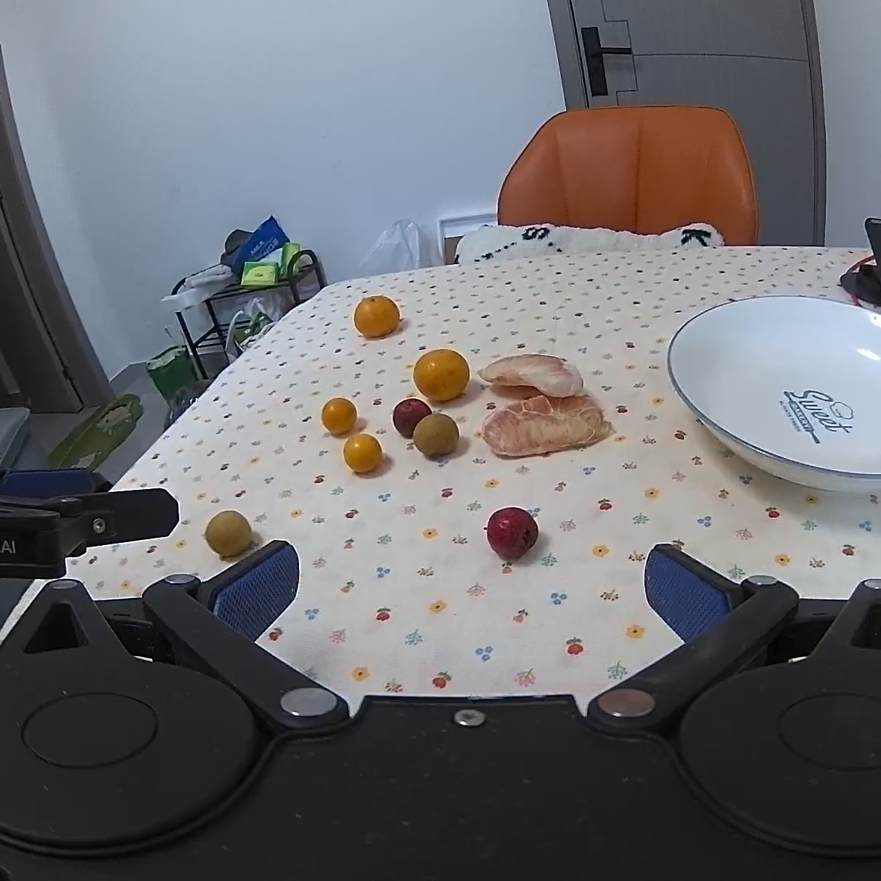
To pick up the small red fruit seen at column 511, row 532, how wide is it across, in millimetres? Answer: Close to 23 mm.
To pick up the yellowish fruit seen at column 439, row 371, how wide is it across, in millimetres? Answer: Close to 39 mm.
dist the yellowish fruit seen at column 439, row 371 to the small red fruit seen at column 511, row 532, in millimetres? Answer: The distance is about 155 mm.
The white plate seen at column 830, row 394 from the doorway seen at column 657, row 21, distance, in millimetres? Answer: Approximately 1607 mm.
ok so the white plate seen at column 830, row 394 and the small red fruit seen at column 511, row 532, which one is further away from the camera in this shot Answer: The white plate is further.
